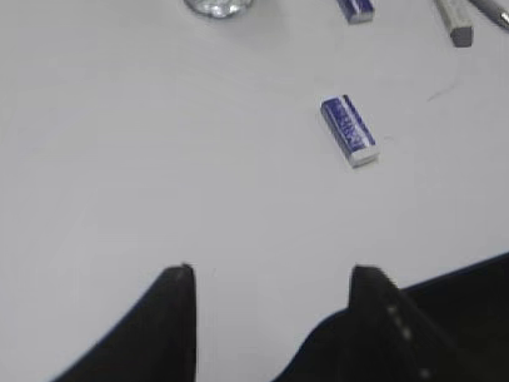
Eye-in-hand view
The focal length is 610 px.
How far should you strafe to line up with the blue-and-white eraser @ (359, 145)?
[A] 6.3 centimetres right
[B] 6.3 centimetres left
A
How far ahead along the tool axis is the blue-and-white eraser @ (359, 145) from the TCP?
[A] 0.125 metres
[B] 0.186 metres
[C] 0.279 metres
C
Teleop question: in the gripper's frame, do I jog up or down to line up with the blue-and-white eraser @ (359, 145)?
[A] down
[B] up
A
